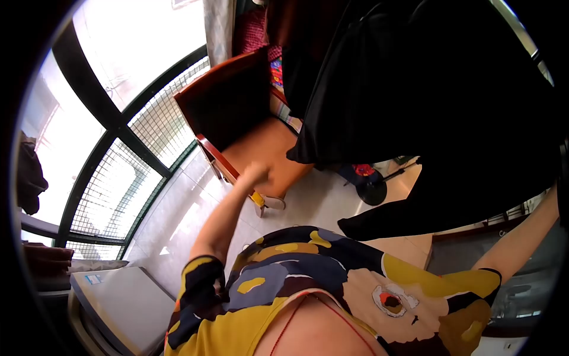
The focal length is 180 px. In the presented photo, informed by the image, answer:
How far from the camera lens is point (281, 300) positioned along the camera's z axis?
16.9cm

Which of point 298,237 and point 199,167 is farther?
point 199,167

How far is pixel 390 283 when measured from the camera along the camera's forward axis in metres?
0.234

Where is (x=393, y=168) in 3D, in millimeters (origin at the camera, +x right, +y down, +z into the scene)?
(1066, -196, 1761)

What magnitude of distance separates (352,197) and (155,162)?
164.4 centimetres

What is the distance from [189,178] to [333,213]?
1.258 metres

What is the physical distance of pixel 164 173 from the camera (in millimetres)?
1179

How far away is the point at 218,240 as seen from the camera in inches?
13.71

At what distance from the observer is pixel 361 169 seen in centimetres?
137.1

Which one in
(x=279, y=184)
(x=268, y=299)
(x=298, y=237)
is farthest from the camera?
(x=279, y=184)

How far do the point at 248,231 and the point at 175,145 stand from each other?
2.909 ft

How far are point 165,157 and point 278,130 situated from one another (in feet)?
2.885

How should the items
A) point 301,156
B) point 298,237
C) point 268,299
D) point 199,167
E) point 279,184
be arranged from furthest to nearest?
point 199,167, point 279,184, point 301,156, point 298,237, point 268,299

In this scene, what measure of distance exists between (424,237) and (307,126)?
6.552 ft

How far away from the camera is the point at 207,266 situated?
0.279 m

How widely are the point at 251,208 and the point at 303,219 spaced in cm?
43.1

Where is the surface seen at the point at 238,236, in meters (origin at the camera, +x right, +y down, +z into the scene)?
(-0.450, 0.402, 1.368)

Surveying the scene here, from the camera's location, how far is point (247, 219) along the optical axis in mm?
1337

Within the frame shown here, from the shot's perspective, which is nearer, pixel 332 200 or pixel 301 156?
pixel 301 156

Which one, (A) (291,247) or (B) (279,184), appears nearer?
(A) (291,247)

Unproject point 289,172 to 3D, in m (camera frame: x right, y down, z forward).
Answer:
(-0.029, -0.079, 1.026)

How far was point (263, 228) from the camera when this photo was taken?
1371 millimetres

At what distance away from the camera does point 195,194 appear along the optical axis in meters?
1.443
